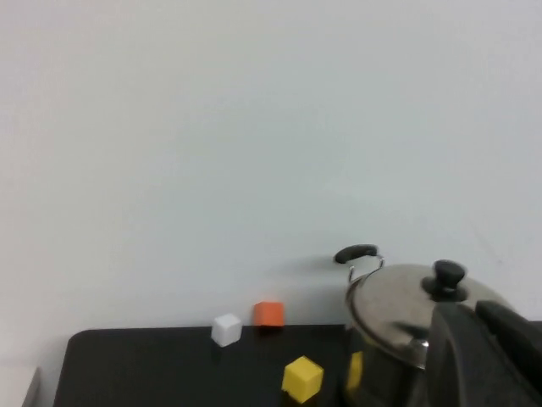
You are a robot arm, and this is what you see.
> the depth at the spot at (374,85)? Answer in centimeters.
70.0 cm or so.
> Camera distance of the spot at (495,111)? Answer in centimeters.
Depth: 75.0 cm.
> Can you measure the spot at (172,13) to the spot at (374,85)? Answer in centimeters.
My estimate is 28.1 cm.
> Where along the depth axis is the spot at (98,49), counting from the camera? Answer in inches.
About 24.3 in.
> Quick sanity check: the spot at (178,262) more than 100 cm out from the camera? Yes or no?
No
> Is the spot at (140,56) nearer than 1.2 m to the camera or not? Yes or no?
Yes
